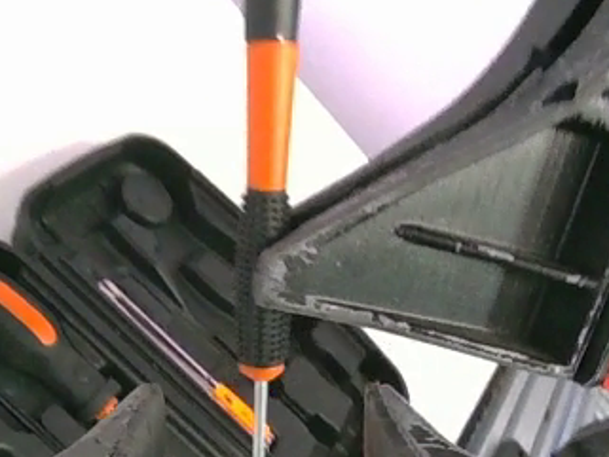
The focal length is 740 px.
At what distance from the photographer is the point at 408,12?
0.717m

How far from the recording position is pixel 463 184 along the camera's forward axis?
17.0cm

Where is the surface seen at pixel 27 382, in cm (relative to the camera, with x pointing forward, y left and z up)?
(32.9, 12.7, -7.0)

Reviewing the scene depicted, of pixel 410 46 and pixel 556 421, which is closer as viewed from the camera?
pixel 556 421

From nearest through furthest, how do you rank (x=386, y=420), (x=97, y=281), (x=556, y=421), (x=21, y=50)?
(x=386, y=420), (x=97, y=281), (x=21, y=50), (x=556, y=421)

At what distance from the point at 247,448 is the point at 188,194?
17.2 cm

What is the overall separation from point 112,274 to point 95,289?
3.6cm

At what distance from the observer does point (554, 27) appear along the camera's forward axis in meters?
0.192

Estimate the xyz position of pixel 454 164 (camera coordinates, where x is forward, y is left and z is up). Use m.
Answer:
(0.167, -0.033, 0.014)

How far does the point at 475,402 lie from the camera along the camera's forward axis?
0.586m

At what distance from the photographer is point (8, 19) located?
19.80 inches

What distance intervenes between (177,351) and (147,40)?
30.4 cm

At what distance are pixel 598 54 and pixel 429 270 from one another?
0.059 m

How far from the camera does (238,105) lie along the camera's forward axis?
624 millimetres

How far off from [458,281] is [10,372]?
235 mm

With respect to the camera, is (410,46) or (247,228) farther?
(410,46)

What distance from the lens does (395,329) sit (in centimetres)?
17.0

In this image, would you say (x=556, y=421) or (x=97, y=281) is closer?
(x=97, y=281)

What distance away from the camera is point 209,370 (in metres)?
0.398

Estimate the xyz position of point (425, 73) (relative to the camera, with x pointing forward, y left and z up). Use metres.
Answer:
(0.727, -0.115, 0.145)

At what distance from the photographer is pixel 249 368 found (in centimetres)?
17.1

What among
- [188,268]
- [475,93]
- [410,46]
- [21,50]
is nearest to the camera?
[475,93]

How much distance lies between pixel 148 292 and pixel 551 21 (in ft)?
0.873
